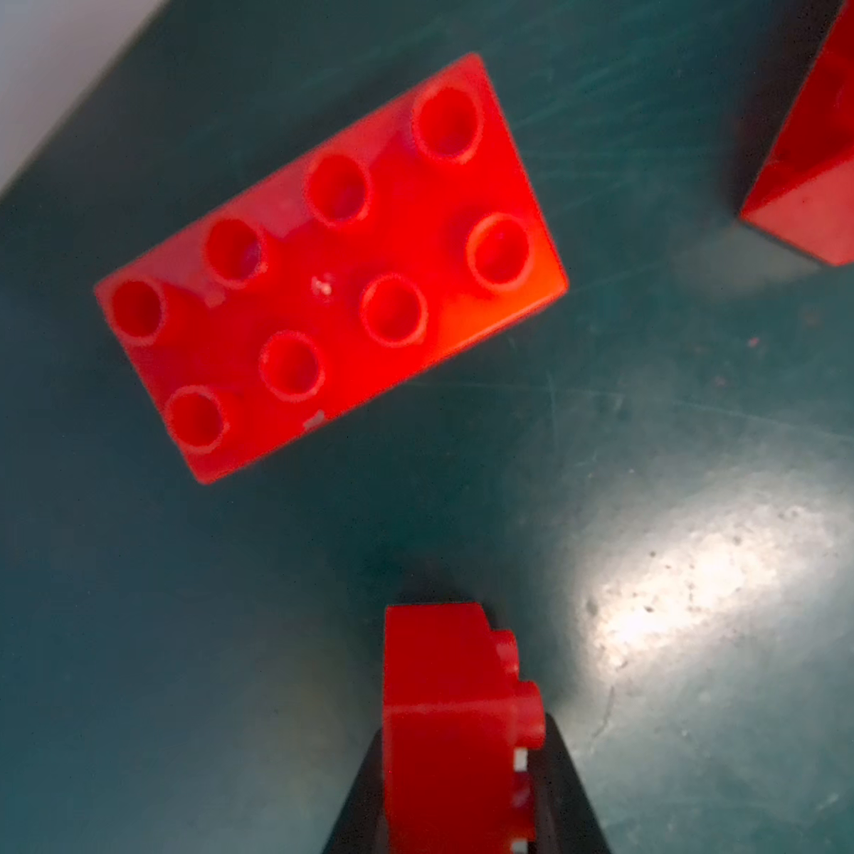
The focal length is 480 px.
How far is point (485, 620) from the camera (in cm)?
8.9
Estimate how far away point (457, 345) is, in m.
0.076
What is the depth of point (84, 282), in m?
0.089
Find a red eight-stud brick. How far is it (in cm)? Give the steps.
Pixel: (333, 265)
Edge pixels: (143, 382), (525, 170)
Apparent span = √((525 − 143)² + (382 − 170)²) = 437 px
Physical span ≈ 7.0 cm
Depth = focal length × physical span / apparent span = 480 × 7.0 / 437 = 7.7 cm
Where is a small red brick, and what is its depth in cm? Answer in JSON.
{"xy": [443, 696], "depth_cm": 7.0}
